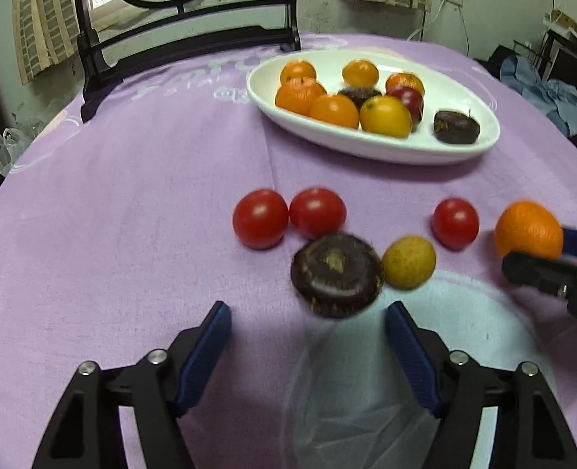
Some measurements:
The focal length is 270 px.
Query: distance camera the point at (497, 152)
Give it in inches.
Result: 7.9 in.
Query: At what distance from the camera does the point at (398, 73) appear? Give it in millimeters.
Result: 226 mm.
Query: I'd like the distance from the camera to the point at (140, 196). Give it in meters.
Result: 0.170 m.
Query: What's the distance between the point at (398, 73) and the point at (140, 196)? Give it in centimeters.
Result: 26.9 cm.
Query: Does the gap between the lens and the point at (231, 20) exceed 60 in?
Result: No.
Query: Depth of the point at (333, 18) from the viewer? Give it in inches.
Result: 29.8 in.
